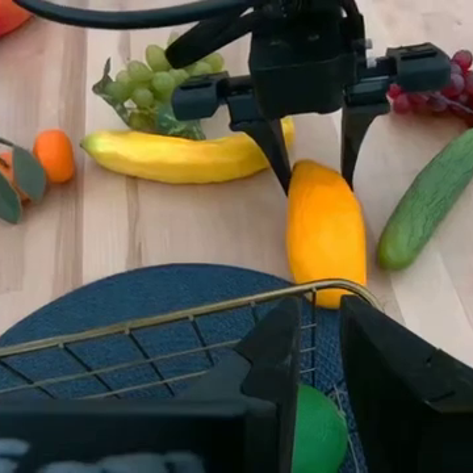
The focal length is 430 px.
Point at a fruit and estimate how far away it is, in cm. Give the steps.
Location: (439, 184)
Edges: (414, 180), (451, 206)
Apparent size = √((451 - 414)² + (206 - 180)²) = 45 px
Actual size ≈ 3.5 cm
Depth = focal length · actual size / apparent size = 430 · 3.5 / 45 = 33.4 cm
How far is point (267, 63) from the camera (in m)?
0.224
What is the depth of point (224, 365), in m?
0.068
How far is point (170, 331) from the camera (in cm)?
30.6
